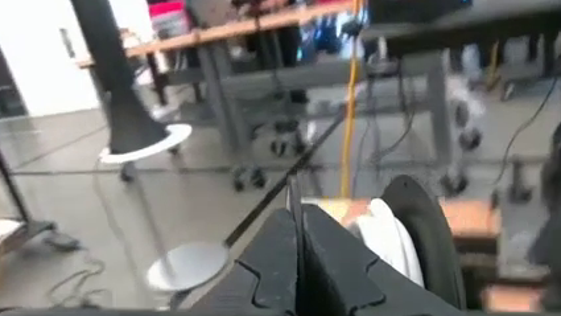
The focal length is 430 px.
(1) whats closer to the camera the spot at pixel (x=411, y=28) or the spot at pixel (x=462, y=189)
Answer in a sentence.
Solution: The spot at pixel (x=411, y=28) is closest.
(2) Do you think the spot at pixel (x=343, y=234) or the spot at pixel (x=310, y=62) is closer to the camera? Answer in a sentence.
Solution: It looks like the spot at pixel (x=343, y=234) is nearer.
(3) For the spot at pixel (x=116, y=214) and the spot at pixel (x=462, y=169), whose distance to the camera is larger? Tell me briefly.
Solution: The spot at pixel (x=116, y=214), by depth.
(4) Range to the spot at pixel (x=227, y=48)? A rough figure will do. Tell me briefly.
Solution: Maybe 2.5 m.
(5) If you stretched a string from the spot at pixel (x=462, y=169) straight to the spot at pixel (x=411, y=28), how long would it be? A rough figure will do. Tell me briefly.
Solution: 1.7 m
